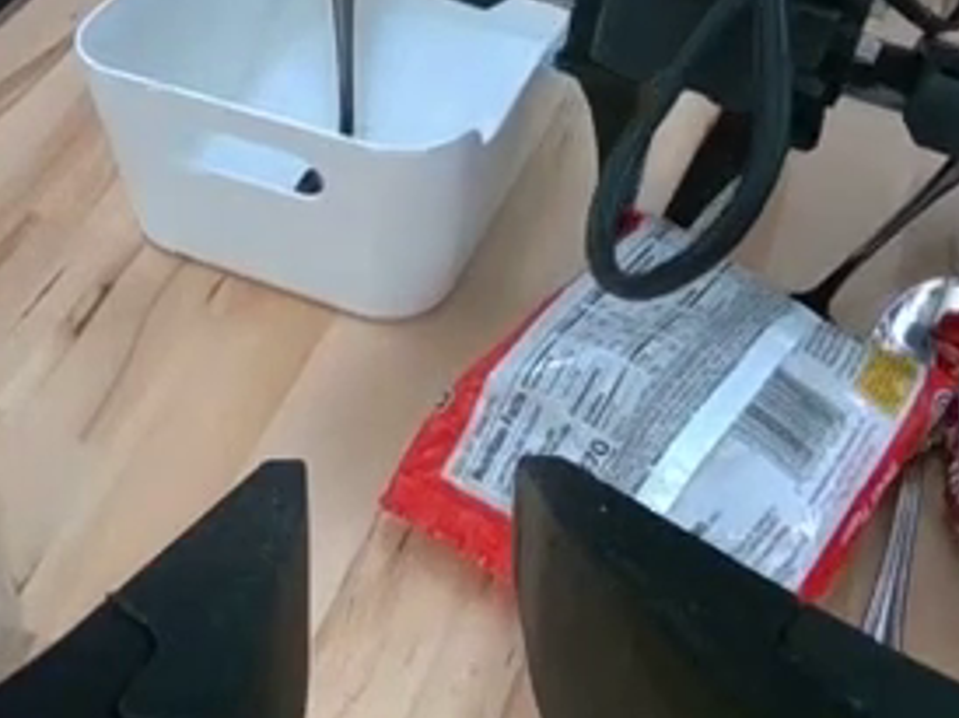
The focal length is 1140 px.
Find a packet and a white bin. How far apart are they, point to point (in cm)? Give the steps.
Packet: pixel (740, 411), depth ≈ 29.9 cm
White bin: pixel (201, 43), depth ≈ 44.4 cm
Gap in the image plane ≈ 20.5 cm
Depth gap = 44.4 - 29.9 = 14.5 cm
Straight-line distance = √(gap in the image plane² + depth gap²) = √(20.5² + 14.5²) = 25.1 cm
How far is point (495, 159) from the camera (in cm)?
37.6
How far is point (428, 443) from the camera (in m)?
0.33
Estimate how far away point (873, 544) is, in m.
0.33
